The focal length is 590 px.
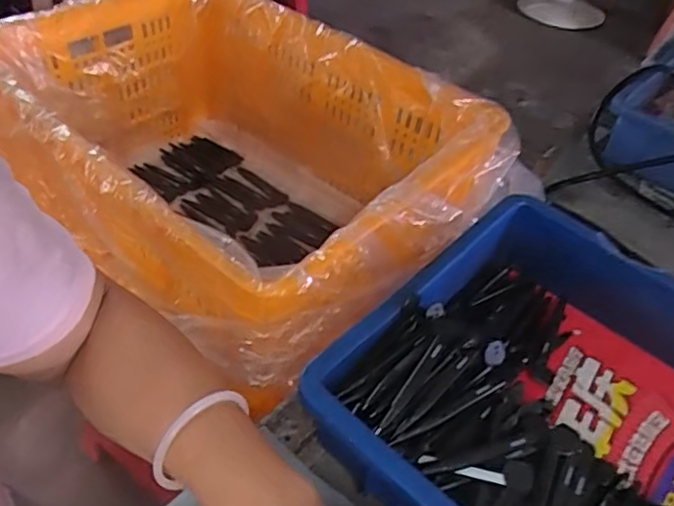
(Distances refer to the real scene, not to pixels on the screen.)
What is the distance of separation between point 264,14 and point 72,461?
33.99 inches

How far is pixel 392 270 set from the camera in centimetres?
49.9

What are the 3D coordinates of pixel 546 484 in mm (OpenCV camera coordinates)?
(127, 141, 374)

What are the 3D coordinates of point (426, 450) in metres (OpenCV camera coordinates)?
(0.054, 0.120, 0.367)

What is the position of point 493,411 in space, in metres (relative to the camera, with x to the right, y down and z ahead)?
(0.103, 0.104, 0.401)

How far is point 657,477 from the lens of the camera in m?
0.437

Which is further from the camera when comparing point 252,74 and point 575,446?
point 252,74

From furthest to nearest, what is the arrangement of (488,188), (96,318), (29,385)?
1. (29,385)
2. (488,188)
3. (96,318)

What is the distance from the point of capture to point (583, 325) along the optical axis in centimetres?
52.4

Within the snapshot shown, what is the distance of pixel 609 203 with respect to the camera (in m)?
0.668

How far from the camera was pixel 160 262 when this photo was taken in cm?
47.7

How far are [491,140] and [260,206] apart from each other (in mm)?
359

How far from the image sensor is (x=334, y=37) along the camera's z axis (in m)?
0.667

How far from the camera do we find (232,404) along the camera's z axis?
13.65 inches

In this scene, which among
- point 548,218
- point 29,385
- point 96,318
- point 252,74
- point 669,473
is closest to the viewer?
point 96,318

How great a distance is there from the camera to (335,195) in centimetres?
78.2

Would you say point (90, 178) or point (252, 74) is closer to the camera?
point (90, 178)

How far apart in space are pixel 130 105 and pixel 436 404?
588 millimetres

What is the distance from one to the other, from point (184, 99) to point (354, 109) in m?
0.263

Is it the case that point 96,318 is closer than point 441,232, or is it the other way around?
point 96,318

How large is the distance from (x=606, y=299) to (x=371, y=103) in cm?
32.4

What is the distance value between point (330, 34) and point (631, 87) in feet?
1.167

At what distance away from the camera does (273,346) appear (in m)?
0.435
